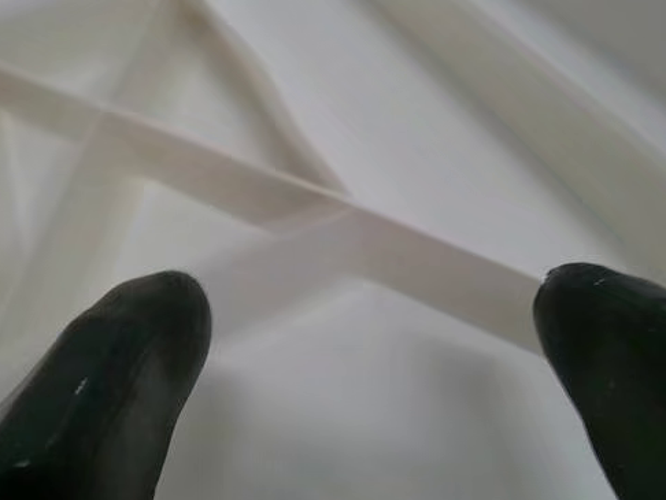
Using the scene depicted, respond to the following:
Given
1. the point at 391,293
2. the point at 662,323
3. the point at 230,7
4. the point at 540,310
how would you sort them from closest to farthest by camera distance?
the point at 662,323 → the point at 540,310 → the point at 391,293 → the point at 230,7

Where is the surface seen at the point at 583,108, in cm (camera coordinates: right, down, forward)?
(6.7, -3.8, 15.0)

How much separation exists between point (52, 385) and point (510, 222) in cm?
10.7

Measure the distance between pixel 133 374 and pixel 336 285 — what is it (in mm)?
75

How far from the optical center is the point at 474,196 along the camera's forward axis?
0.142 metres

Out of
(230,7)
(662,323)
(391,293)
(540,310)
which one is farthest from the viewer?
(230,7)

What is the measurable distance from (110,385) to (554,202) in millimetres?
114

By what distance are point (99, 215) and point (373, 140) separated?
0.258 feet

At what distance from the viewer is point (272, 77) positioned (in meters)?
0.177

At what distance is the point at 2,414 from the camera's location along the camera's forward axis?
0.197 ft

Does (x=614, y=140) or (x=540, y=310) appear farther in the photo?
(x=614, y=140)

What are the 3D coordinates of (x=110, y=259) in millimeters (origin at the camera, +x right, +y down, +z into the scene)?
(-58, 3, 143)

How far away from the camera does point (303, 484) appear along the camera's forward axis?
10.8 cm

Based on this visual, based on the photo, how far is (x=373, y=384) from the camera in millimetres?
122

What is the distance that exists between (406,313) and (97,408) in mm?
83

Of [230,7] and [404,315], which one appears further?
[230,7]

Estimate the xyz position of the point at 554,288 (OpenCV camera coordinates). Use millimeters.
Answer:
(38, 7, 95)

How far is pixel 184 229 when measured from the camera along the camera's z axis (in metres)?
0.146

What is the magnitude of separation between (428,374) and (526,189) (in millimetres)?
55

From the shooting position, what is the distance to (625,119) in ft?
0.476

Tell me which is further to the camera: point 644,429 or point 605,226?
point 605,226

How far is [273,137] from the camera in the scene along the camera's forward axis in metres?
0.160

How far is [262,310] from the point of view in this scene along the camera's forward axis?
0.435 feet
